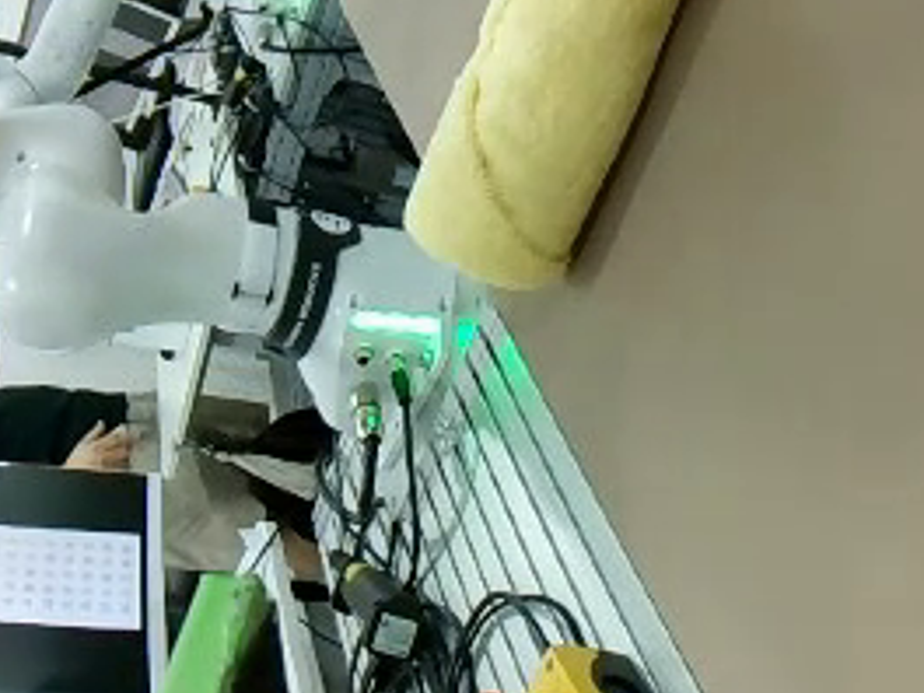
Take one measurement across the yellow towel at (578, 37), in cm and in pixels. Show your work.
Real span ≈ 7.7 cm
Edge pixels: (491, 3), (657, 69)
Apparent span = √((657 - 491)² + (69 - 3)²) = 179 px
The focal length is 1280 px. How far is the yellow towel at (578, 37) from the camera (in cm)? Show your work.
Distance from the camera = focal length × real span / apparent span = 1280 × 7.7 / 179 = 55.1 cm
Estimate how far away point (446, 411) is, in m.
1.060
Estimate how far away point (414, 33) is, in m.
0.918
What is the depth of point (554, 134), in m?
0.537
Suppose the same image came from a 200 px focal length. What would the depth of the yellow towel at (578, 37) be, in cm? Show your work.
Distance from the camera = focal length × real span / apparent span = 200 × 7.7 / 179 = 8.6 cm
